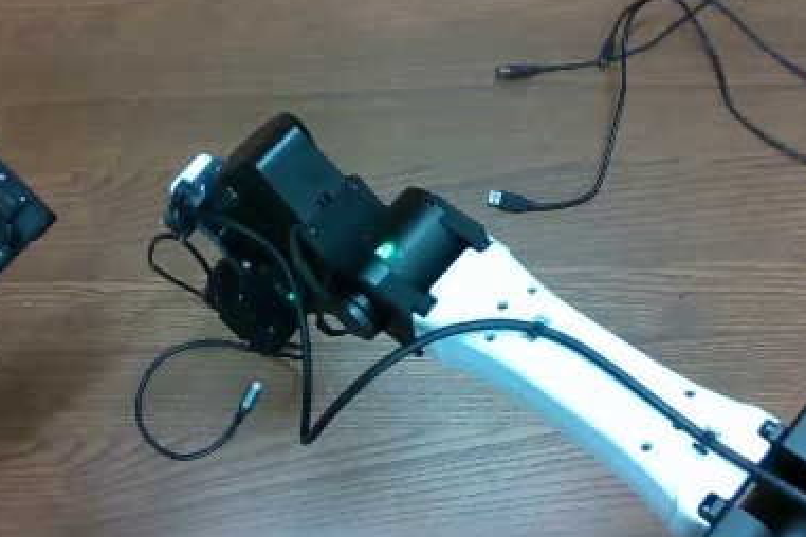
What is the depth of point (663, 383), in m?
0.46
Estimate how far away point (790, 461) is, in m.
0.47
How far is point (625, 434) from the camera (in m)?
0.45
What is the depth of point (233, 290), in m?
0.66
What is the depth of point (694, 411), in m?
0.45
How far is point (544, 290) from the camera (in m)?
0.50
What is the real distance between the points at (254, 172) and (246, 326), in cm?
13.6
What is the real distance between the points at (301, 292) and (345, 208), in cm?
8.2
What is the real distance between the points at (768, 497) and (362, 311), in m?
0.23
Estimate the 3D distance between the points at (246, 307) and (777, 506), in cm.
35.2
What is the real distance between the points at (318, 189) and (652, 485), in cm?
24.5
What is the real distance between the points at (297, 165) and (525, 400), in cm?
18.4
